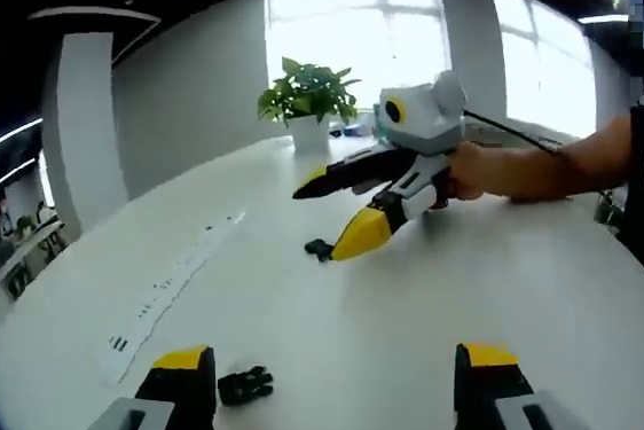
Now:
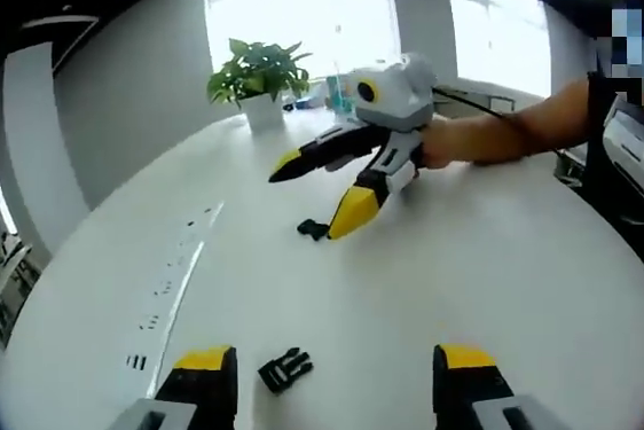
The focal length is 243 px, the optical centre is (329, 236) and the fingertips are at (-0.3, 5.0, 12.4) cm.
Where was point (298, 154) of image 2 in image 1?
[324, 172]
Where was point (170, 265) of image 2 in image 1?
[178, 263]
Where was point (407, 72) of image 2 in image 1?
[435, 92]
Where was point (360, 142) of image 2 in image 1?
[388, 166]
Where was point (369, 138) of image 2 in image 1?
[397, 162]
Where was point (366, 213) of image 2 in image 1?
[376, 237]
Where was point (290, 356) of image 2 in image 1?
[253, 374]
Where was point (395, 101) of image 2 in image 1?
[421, 121]
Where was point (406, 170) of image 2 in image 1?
[425, 194]
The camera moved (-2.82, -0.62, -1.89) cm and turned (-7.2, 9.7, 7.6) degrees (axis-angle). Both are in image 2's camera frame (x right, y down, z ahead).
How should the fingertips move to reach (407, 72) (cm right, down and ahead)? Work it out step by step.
Match in image 1: (435, 92)
Lens distortion: noticeable, but triangulation still works here
With the camera's turn undone = (435, 92) rotated by (7.2, -9.7, -7.6) degrees = (374, 46)
Parallax in x = 374 − 407 = -33 px
Pixels from centre = 374 − 329 = 45 px
Depth = (focal length × move right − pixels from centre × move ahead) ÷ parallax = (243 × (-2.82) − 45 × (-1.89)) ÷ (-33) = (-685.26 − (-85.05)) ÷ (-33) = -600.21 ÷ (-33) = 18.2 cm
Right of the camera ≈ 7.3 cm
Down from the camera ≈ -15.4 cm
Offset = (right, down, depth) − fingertips = (7.3, -15.4, 18.2) − (-0.3, 5.0, 12.4) = (7.6, -20.4, 5.8) cm
Between the fingers? no
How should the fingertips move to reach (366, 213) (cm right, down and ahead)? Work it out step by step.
Match in image 1: (376, 237)
Lens distortion: small
With the camera's turn undone = (376, 237) rotated by (7.2, -9.7, -7.6) degrees = (332, 203)
Parallax in x = 332 − 366 = -34 px
Pixels from centre = 332 − 329 = 3 px
Depth = (focal length × move right − pixels from centre × move ahead) ÷ parallax = (243 × (-2.82) − 3 × (-1.89)) ÷ (-34) = (-685.26 − (-5.67)) ÷ (-34) = -679.59 ÷ (-34) = 20.0 cm
Right of the camera = (x − centre x) × depth ÷ focal length = (366 − 329) × 20.0 ÷ 243 = 3.0 cm
Down from the camera = (y − centre y) × depth ÷ focal length = (213 − 236) × 20.0 ÷ 243 = -1.9 cm
Offset = (right, down, depth) − fingertips = (3.0, -1.9, 20.0) − (-0.3, 5.0, 12.4) = (3.3, -6.9, 7.6) cm
Between the fingers? no
